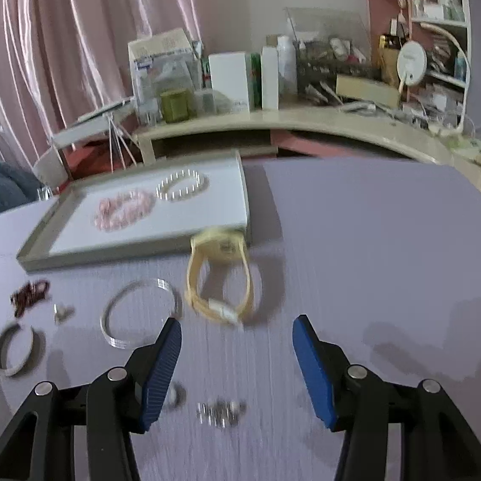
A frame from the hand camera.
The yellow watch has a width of 5.6 cm.
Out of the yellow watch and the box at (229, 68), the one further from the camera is the box.
